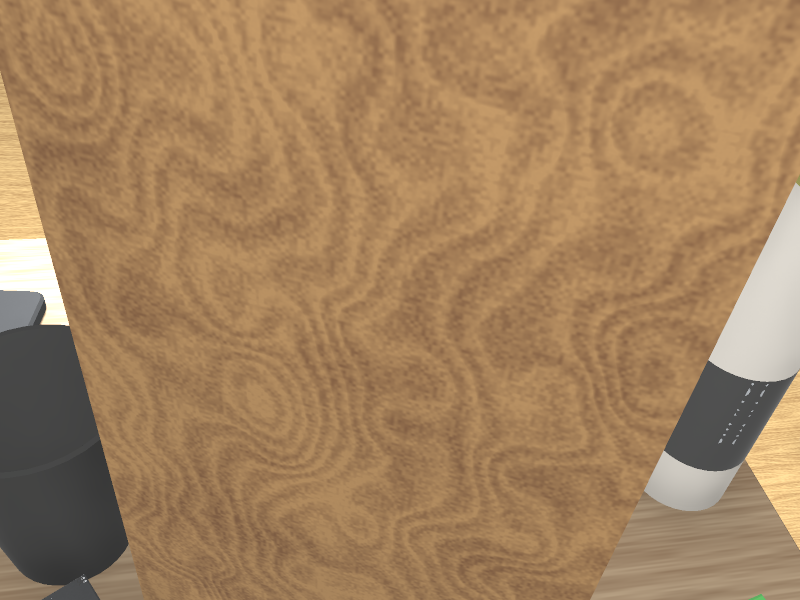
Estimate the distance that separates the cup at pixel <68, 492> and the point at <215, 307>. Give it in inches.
6.9
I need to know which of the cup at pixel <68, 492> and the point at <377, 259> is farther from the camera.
cup at pixel <68, 492>
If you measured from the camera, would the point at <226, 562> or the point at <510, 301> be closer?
point at <510, 301>
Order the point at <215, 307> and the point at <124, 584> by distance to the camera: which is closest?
point at <215, 307>
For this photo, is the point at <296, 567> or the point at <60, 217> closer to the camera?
point at <60, 217>
